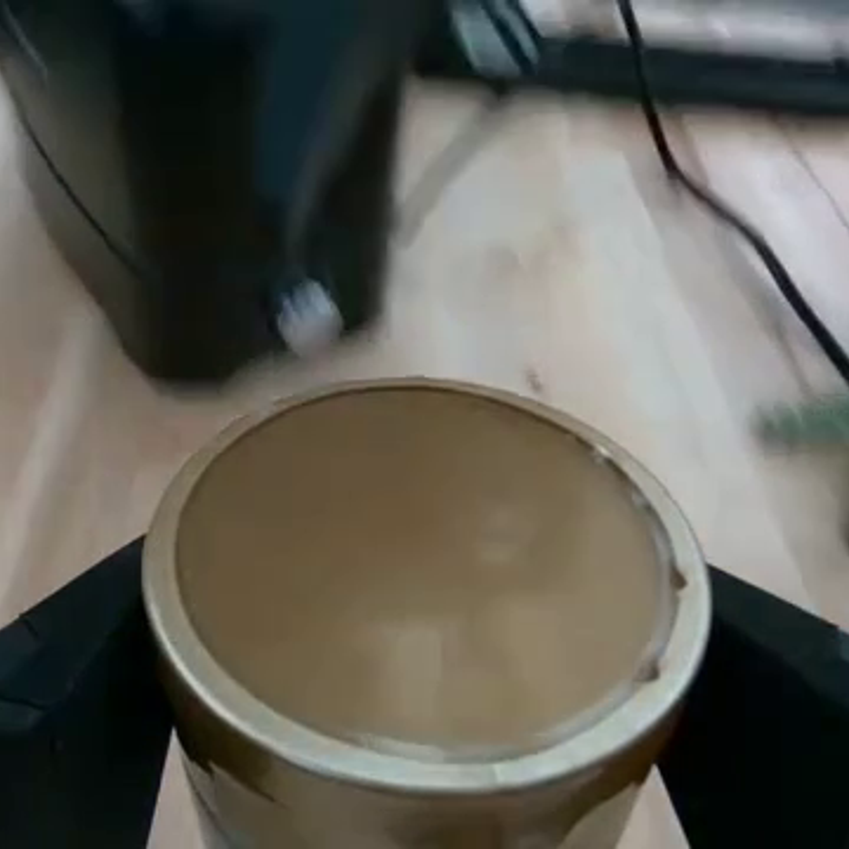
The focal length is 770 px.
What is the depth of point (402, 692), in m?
0.08
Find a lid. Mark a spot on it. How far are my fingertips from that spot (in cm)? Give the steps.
Where the fingertips would meet: at (407, 559), depth ~ 10.9 cm
Lid: at (428, 578), depth ~ 8.9 cm
Ahead = object depth - fingertip depth = 8.9 - 10.9 = -2.0 cm
Right of the fingertips ~ 0.0 cm
Down from the fingertips ~ -0.1 cm
Total distance = sqrt(ahead**2 + right**2 + down**2) = sqrt((-2.0)**2 + 0.0**2 + (-0.1)**2) = 2.0 cm
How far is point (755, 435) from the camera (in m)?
0.34
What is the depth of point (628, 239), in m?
0.43
